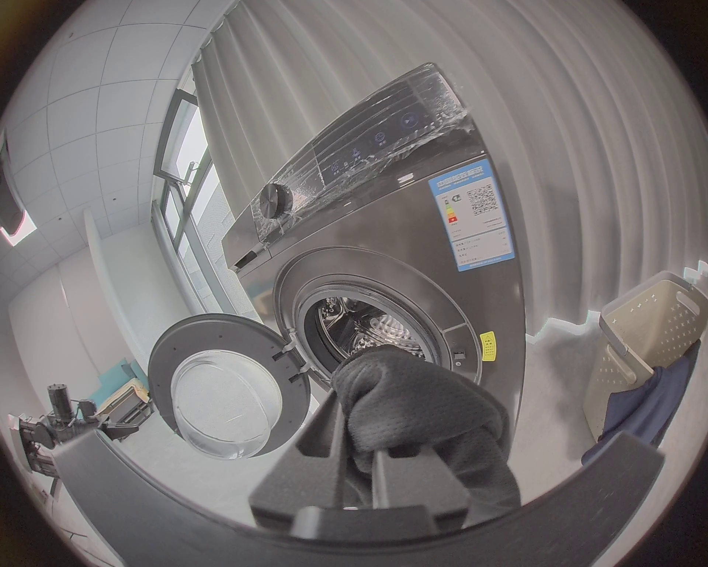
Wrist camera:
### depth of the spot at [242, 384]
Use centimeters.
37.2 centimeters

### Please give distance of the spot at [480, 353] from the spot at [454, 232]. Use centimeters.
17.7 centimeters

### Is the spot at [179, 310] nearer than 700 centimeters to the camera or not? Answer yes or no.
yes

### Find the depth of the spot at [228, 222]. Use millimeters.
1665 millimeters

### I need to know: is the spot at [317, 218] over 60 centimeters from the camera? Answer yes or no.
no

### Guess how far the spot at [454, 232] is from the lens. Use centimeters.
19.0 centimeters

